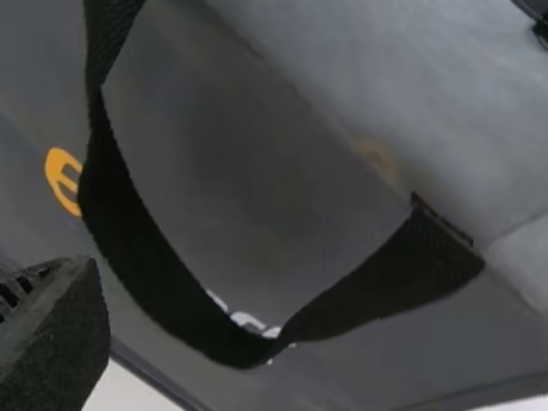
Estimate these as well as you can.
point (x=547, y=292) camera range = 21 centimeters
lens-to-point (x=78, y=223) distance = 37 centimeters
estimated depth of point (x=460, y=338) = 26 centimeters
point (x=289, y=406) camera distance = 41 centimeters
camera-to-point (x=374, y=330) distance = 28 centimeters
